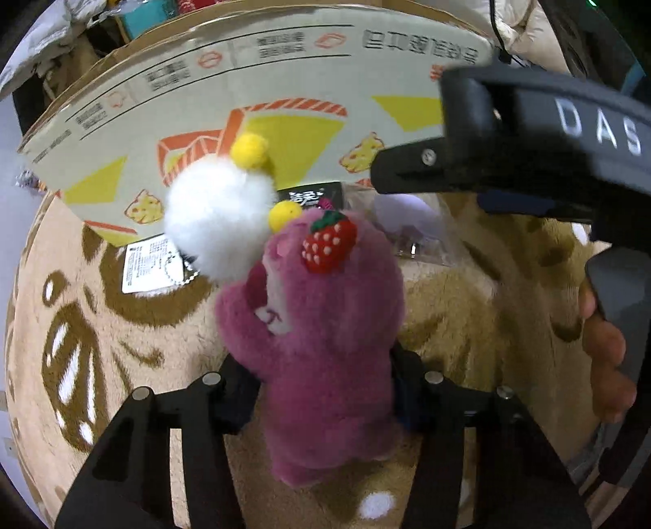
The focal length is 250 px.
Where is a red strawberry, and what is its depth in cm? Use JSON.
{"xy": [328, 244], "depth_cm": 6.9}
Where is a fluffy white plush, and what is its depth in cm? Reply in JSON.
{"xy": [220, 220], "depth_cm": 9.6}
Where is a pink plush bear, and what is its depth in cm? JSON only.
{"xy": [322, 326], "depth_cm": 7.4}
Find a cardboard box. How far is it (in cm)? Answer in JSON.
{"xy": [285, 81], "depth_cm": 7.6}
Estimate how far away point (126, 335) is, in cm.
12.0
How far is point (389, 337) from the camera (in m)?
0.082
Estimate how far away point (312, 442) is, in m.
0.068
